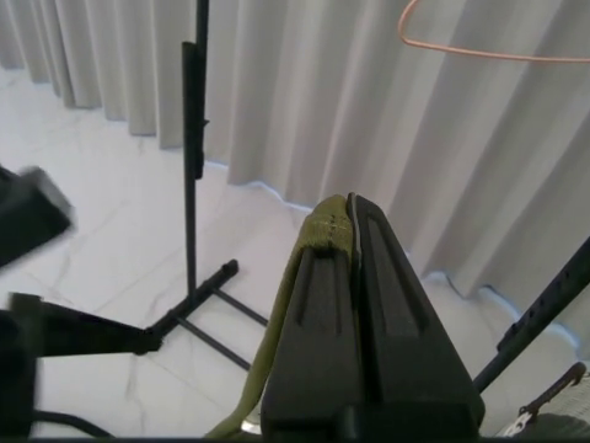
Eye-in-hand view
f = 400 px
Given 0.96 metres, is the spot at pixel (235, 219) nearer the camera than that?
no

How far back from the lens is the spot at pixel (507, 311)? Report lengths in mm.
1334 millimetres

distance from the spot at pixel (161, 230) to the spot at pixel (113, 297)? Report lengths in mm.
302 millimetres

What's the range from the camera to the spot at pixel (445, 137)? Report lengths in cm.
117.1 centimetres

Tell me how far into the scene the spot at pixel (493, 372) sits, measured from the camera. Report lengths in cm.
69.6 centimetres

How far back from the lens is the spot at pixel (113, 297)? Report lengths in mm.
1163 millimetres

